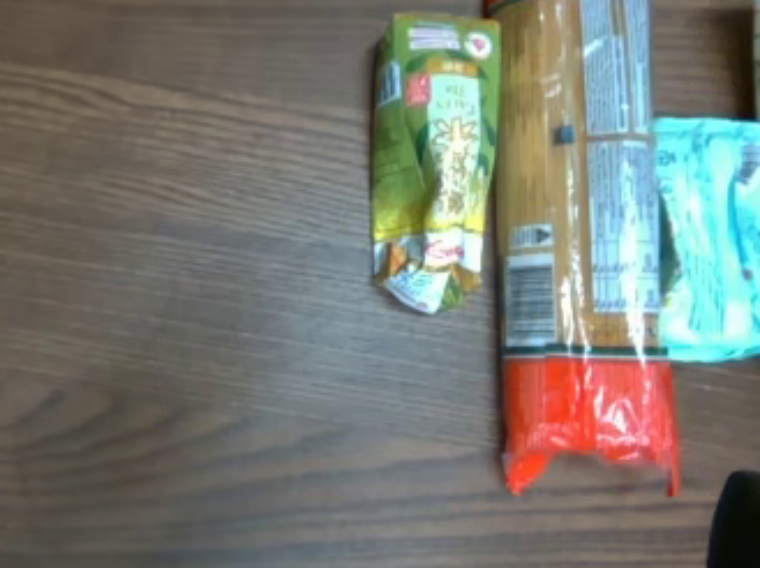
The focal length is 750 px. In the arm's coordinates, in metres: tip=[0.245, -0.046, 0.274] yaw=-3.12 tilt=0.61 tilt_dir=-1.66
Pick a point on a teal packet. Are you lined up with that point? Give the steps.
Teal packet: pixel (726, 308)
Going straight down, the gripper lands at: (257, 402)
Offset right in the picture ~ 0.226 m
Offset up in the picture ~ 0.048 m
Picture right, in the arm's axes = (cos(yaw), sin(yaw)) = (cos(-3.12), sin(-3.12)) = (-1.000, -0.022)
Picture up, in the arm's axes = (-sin(yaw), cos(yaw)) = (0.022, -1.000)
Move = offset right * picture right + offset up * picture up = 0.226 * (-1.000, -0.022) + 0.048 * (0.022, -1.000) = (-0.225, -0.053) m
Goal = tip + move = (0.245, -0.046) + (-0.225, -0.053) = (0.020, -0.099) m
Length of the move = sqrt((-0.225)**2 + (-0.053)**2) = 0.231 m
Lined up (within 0.02 m)? 0.231 >= 0.02, so no
